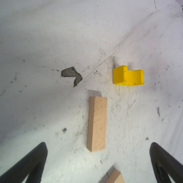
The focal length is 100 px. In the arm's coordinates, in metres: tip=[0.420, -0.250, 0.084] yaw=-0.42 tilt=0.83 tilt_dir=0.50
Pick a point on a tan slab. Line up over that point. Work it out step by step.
Tan slab: at (97, 124)
Where the gripper would land: (73, 134)
Offset right in the image ≈ 0.031 m
Offset up in the image ≈ 0.013 m
Image right, in the arm's axes = (cos(yaw), sin(yaw)) = (cos(-0.42), sin(-0.42)) = (0.913, -0.408)
Image up, in the arm's axes = (-sin(yaw), cos(yaw)) = (0.408, 0.913)
Move = offset right * image right + offset up * image up = 0.031 * (0.913, -0.408) + 0.013 * (0.408, 0.913) = (0.034, -0.001) m
Goal = tip + move = (0.420, -0.250) + (0.034, -0.001) = (0.454, -0.251) m
Length of the move = sqrt(0.034^2 + (-0.001)^2) = 0.034 m
Already lined up (within 0.02 m)? 0.034 >= 0.02, so no
